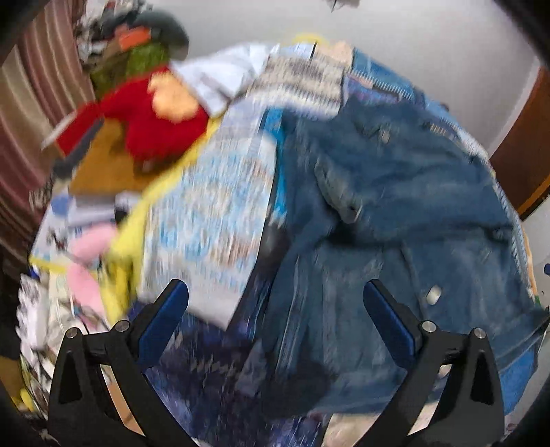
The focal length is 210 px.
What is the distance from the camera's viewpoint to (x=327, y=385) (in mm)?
160

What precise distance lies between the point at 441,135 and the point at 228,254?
1.634ft

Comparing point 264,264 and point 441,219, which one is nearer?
point 264,264

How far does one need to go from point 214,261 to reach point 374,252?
20.5 cm

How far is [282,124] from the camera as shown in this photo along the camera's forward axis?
32.9 centimetres

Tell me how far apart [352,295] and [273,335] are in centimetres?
10.3

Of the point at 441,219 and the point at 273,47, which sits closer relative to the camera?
the point at 441,219

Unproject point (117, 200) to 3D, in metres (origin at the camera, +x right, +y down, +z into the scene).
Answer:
(-0.313, -0.041, 0.333)

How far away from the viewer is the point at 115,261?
13.2 centimetres

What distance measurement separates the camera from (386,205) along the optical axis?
0.995ft

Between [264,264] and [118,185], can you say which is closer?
[264,264]

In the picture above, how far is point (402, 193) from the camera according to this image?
0.299 meters

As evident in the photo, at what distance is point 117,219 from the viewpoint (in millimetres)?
329

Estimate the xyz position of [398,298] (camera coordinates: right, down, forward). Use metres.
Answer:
(0.153, 0.096, 0.218)

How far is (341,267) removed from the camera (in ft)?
0.822

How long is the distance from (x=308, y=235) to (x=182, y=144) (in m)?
0.288

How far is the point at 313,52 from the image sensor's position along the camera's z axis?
0.521m

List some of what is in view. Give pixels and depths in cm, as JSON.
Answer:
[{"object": "patterned bedspread", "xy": [206, 192], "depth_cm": 23.1}]
